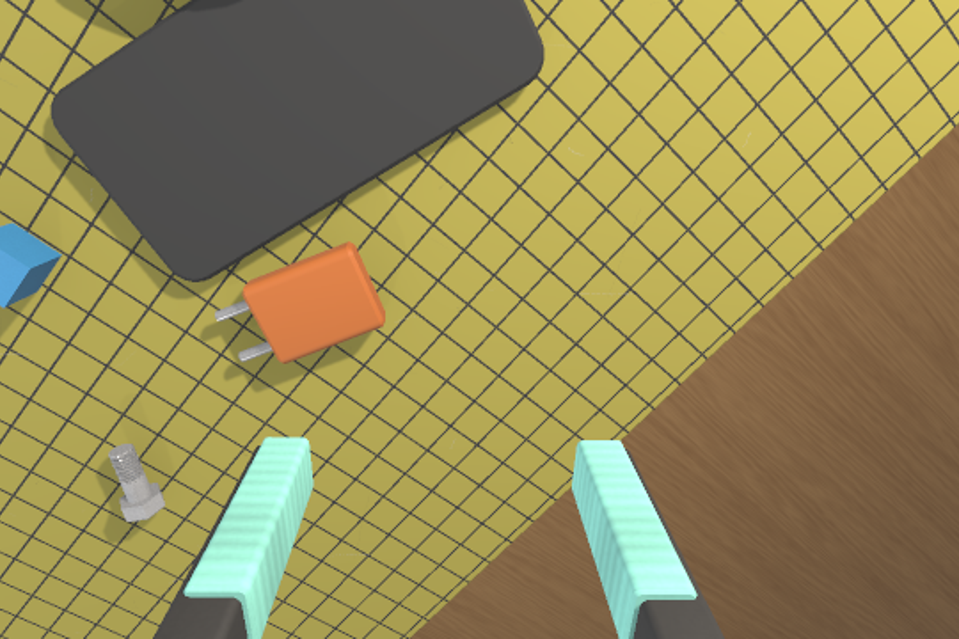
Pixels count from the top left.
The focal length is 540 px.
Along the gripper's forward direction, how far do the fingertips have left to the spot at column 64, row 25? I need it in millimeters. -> 113
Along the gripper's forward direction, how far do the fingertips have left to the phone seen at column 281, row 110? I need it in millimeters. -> 109
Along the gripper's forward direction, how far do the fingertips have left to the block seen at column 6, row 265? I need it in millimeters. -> 89
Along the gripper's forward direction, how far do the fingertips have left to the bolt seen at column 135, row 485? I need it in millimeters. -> 95
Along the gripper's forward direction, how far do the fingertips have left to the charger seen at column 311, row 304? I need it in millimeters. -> 101
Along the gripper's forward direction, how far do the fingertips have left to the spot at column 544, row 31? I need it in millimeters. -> 125
